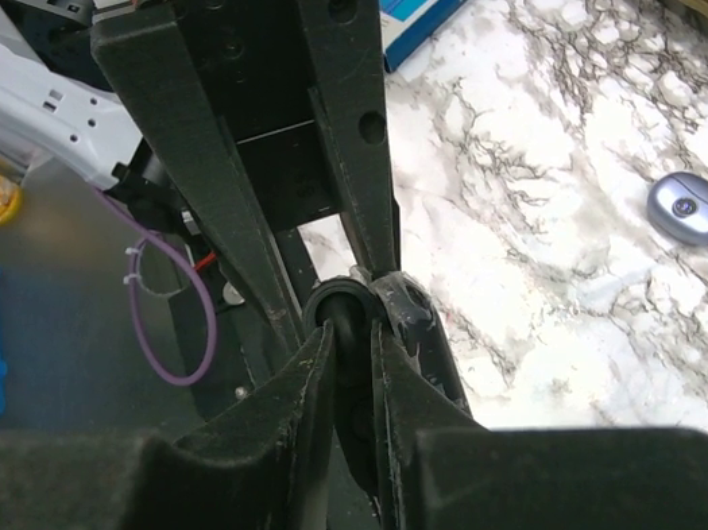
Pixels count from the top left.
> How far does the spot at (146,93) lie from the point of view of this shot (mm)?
134 millimetres
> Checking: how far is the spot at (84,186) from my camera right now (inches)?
26.8 inches
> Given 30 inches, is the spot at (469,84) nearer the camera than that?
yes
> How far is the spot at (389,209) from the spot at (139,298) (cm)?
48.7 centimetres
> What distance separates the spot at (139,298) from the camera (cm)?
57.7 centimetres
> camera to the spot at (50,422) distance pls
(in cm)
55.5 centimetres
